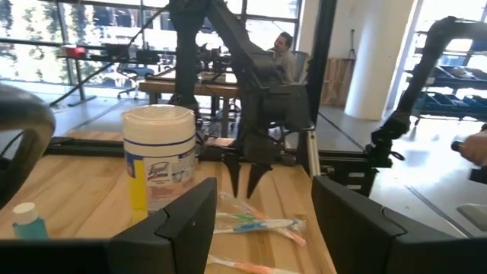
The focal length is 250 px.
The toothbrush @ column 272, row 224 lies to the gripper's right.
The approach depth from the fingertips to the white cap @ column 24, row 210 is about 17.9 centimetres.
Along the tool axis, the small blue bottle @ column 29, row 224 sits beyond the tool tip by 17.8 centimetres.
